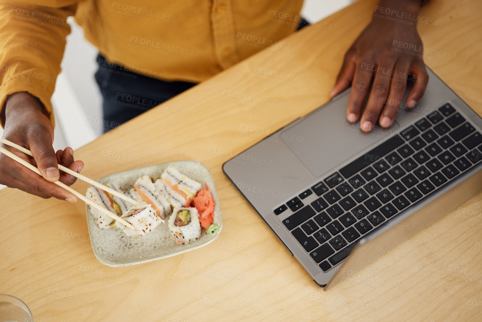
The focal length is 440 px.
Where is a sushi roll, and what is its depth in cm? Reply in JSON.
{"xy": [141, 220], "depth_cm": 52.3}
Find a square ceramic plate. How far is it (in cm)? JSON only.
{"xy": [160, 236], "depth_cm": 55.8}
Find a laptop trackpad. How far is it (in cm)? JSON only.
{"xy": [329, 137], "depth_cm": 60.9}
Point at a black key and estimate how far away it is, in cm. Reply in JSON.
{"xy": [371, 156], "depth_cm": 58.5}
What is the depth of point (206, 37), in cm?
70.6
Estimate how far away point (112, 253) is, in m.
0.541
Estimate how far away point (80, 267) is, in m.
0.547
